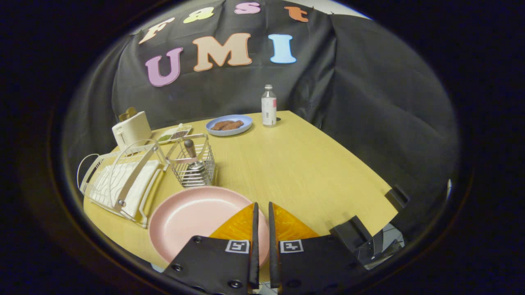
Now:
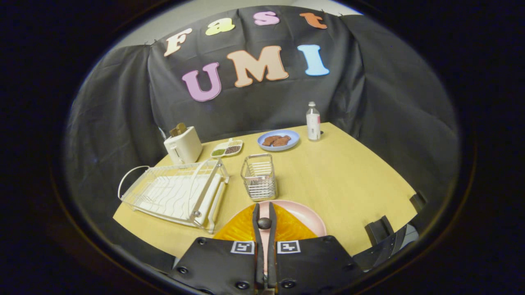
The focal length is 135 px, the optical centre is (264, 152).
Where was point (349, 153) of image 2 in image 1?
[307, 139]
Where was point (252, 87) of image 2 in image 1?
[211, 73]
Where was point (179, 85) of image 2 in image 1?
[141, 71]
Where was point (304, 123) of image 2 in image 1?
[260, 108]
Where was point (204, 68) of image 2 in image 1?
[168, 53]
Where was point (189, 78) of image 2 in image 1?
[151, 64]
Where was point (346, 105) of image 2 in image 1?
[309, 94]
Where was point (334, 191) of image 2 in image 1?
[287, 181]
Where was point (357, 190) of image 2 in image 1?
[317, 181]
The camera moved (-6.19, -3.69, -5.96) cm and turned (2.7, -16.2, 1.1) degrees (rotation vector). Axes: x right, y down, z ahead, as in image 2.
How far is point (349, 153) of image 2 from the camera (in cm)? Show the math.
In image 1: (307, 139)
Lens distortion: too large to triangulate
Depth by eye ≈ 45.4 cm
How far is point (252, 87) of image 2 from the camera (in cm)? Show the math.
In image 1: (211, 73)
Lens distortion: too large to triangulate
Depth by eye ≈ 76.0 cm
